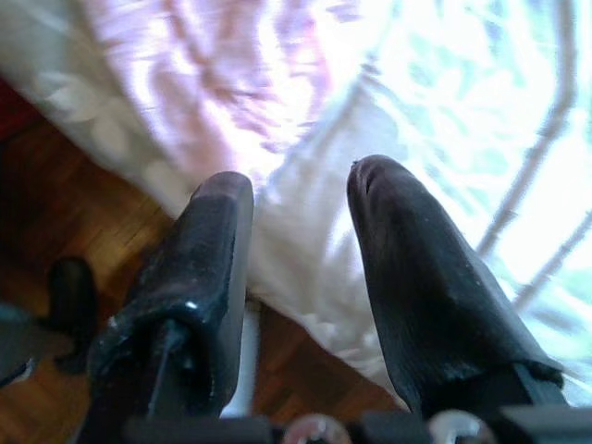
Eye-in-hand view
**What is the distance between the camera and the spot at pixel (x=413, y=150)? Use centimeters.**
~24.7 centimetres.

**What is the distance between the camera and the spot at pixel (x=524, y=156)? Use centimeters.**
~25.1 centimetres.

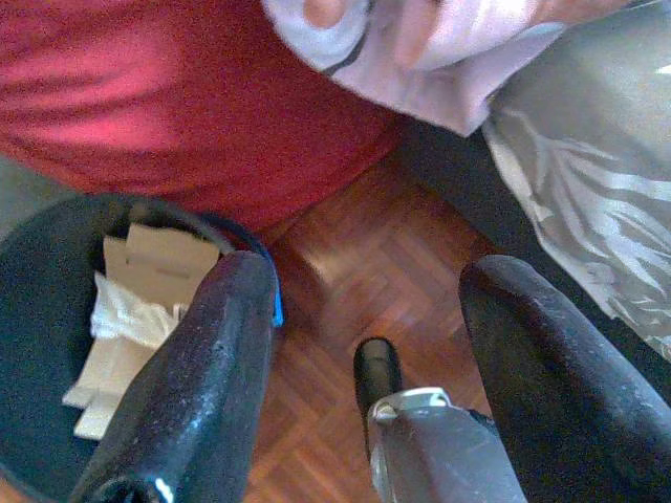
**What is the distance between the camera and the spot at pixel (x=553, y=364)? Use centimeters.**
~6.5 centimetres.

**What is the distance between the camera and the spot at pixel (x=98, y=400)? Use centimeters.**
~49.3 centimetres.

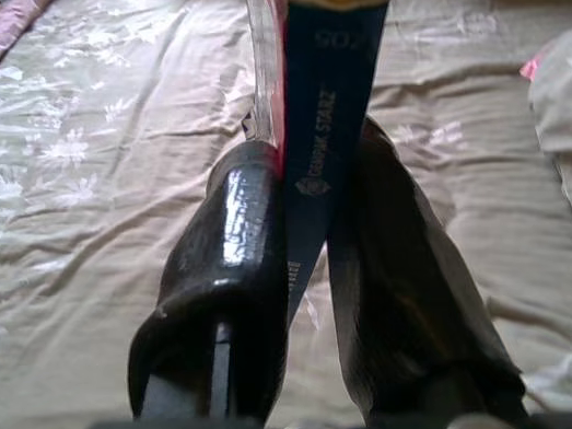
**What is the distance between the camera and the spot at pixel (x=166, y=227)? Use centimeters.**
~52.5 centimetres.

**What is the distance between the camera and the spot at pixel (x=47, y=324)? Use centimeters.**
~46.3 centimetres.

